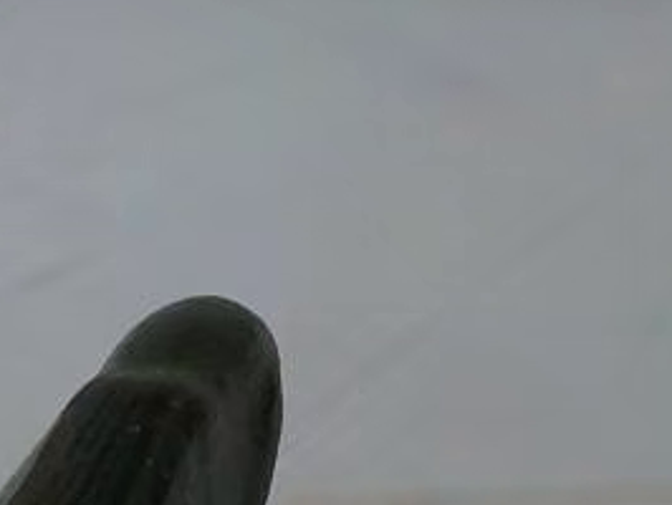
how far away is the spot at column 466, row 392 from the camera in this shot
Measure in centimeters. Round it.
28 cm
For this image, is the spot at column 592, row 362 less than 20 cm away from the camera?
no
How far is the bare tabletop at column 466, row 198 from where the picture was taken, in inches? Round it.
16 in
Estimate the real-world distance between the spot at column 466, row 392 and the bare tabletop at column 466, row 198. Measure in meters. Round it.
0.15 m
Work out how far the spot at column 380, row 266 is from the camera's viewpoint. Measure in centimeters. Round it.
35 cm
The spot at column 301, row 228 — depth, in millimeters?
374 mm
